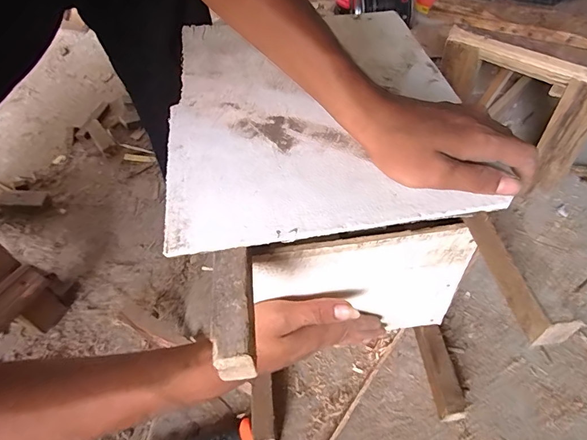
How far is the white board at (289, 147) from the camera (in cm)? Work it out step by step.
Opposite edges: (163, 242), (512, 199)
Actual span ≈ 33.2 cm
Span in pixels = √((512 − 163)² + (242 − 199)²) = 352 px
Focal length ≈ 390 px
Distance from the camera = focal length × actual span / span in pixels = 390 × 33.2 / 352 = 36.8 cm
